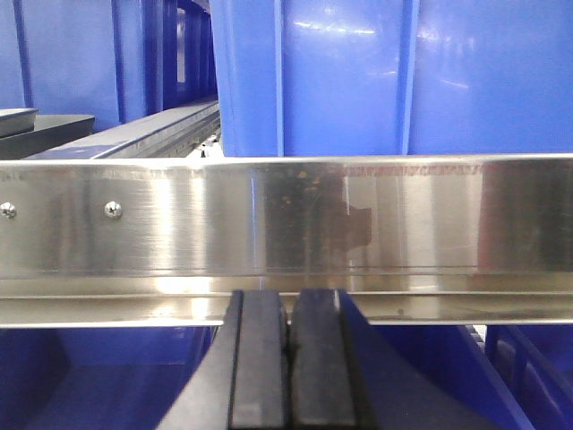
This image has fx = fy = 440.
[request] does the surface at (333, 384) exceed 10 centimeters in distance from the camera
[reply] No
[request] how far away is the surface at (339, 409) from the camera in this shot
Roughly is fine. Reply in plain English.
[reply] 7 centimeters or so.
[request] Camera-wise, the surface at (440, 42) or the surface at (95, 352), which is closer? Reply in plain English.
[reply] The surface at (440, 42) is closer to the camera.
[request] The surface at (379, 356) closer than the surface at (63, 263)?
[reply] Yes
